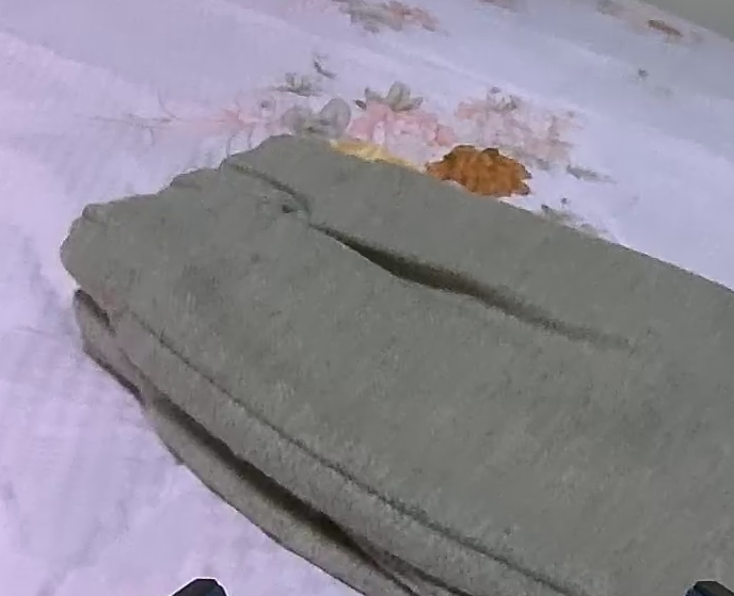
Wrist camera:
distance from camera to the surface at (666, 158) ... 52.0cm
d(the surface at (519, 307), the surface at (670, 492)) ... 8.1cm
nearer the camera, the surface at (519, 307) or the surface at (200, 520) ... the surface at (200, 520)
distant one of the surface at (670, 492), the surface at (681, 200) ... the surface at (681, 200)
Distance (the surface at (718, 150), the surface at (200, 520)) ... 51.9cm
direct distance the surface at (681, 200)–the surface at (666, 158) ... 7.1cm
farther of the surface at (139, 484) and the surface at (718, 150) ... the surface at (718, 150)
